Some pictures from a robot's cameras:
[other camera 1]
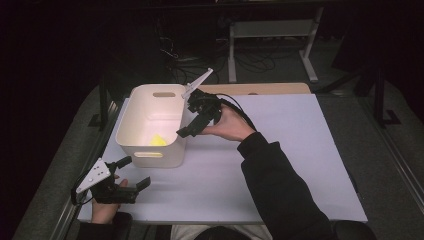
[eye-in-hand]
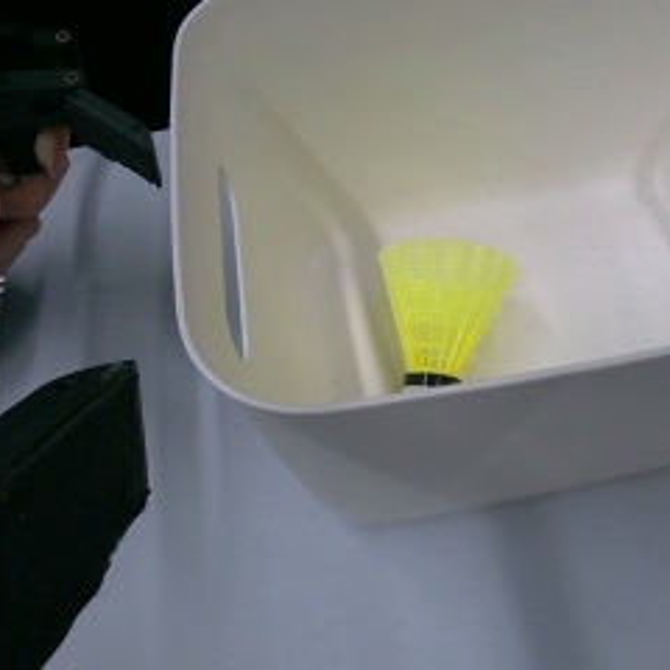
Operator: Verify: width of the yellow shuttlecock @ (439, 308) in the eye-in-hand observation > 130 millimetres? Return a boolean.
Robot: False
